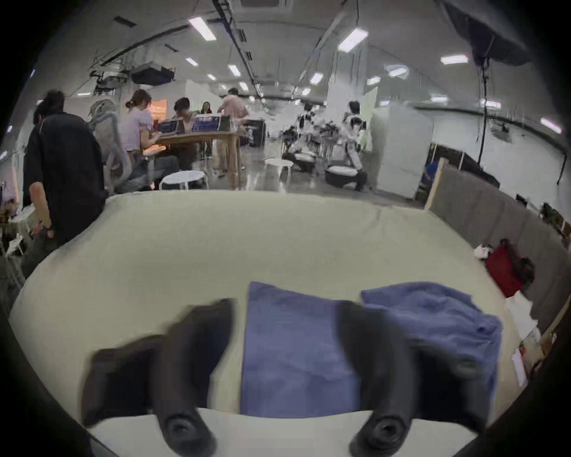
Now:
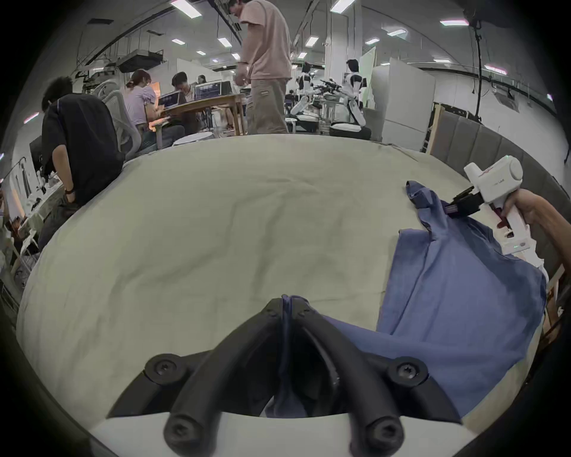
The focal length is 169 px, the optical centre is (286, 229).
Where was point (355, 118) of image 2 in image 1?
[352, 161]
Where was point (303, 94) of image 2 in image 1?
[302, 134]
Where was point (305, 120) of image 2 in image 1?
[302, 159]
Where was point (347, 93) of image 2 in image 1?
[345, 136]
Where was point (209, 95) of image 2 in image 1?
[207, 128]
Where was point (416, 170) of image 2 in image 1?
[418, 251]
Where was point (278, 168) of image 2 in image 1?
[262, 272]
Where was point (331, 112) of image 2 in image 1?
[329, 151]
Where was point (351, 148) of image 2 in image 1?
[350, 222]
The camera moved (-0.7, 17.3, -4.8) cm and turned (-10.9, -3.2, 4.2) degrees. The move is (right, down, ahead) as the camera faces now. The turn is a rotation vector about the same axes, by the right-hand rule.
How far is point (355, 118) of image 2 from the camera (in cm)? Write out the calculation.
Match in image 1: (352, 161)
Lens distortion: too large to triangulate
Estimated depth ~ 231.8 cm
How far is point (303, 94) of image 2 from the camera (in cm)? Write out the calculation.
Match in image 1: (302, 134)
Lens distortion: too large to triangulate
Estimated depth ~ 265.9 cm
